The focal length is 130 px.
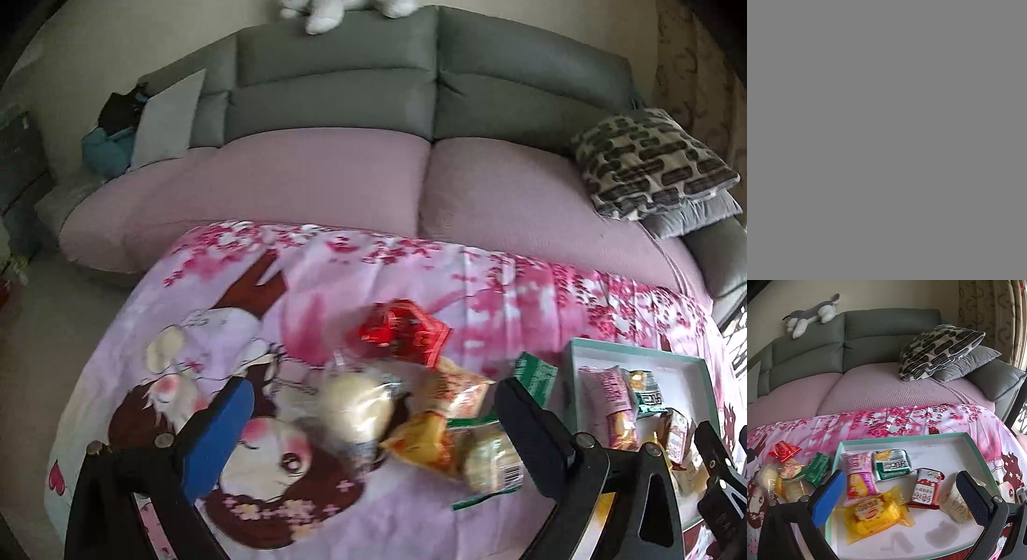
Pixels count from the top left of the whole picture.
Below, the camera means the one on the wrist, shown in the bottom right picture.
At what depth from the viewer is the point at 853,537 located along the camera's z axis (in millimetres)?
125

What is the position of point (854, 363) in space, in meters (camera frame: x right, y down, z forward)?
(-0.240, -0.405, 0.872)

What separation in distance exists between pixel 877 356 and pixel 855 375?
0.273 metres

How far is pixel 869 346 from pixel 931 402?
66.9 cm

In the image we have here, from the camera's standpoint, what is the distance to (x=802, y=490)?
0.181 meters

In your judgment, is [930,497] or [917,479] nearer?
[930,497]

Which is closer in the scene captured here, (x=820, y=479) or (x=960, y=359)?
(x=820, y=479)

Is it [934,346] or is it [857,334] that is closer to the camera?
[934,346]

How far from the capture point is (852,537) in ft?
0.410

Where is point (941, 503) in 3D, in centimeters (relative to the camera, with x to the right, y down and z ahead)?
(8.7, 13.6, 17.3)

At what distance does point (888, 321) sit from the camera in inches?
31.52

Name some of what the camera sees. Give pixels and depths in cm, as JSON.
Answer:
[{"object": "tray", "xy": [977, 454], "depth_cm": 22.5}]

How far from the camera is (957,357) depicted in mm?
455

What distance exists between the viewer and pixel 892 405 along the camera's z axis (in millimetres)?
428

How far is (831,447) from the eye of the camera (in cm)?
29.6

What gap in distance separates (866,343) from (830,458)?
2.796 ft

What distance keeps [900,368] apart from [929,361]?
0.134 metres

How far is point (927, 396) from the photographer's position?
18.06 inches
